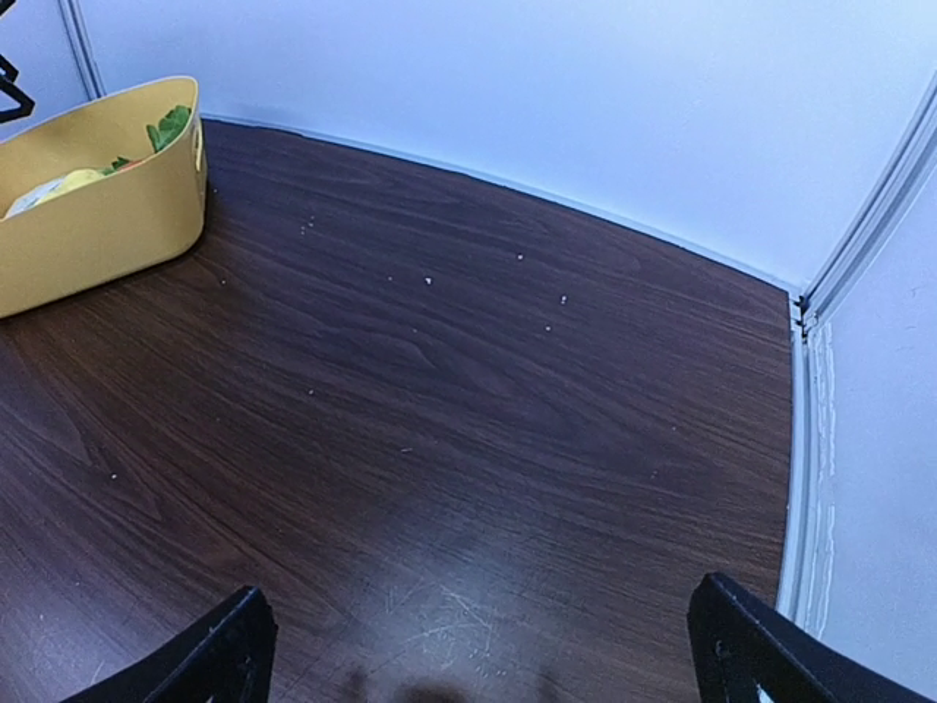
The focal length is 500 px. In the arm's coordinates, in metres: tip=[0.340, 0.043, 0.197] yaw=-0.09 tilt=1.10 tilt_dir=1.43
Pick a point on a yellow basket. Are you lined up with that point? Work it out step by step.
Yellow basket: at (125, 223)
Where the gripper would land, going straight down: (455, 661)
Gap right in the picture ≈ -0.289 m
Gap up in the picture ≈ 0.282 m
Picture right, in the arm's axes = (cos(yaw), sin(yaw)) = (cos(-0.09), sin(-0.09)) = (0.996, -0.090)
Picture up, in the arm's axes = (-sin(yaw), cos(yaw)) = (0.090, 0.996)
Move = gap right * picture right + gap up * picture up = -0.289 * (0.996, -0.090) + 0.282 * (0.090, 0.996) = (-0.262, 0.307) m
New position = tip + move = (0.340, 0.043) + (-0.262, 0.307) = (0.078, 0.350) m
Length of the move = sqrt((-0.262)^2 + 0.307^2) = 0.404 m
Lined up (within 0.02 m)? 0.404 >= 0.02, so no
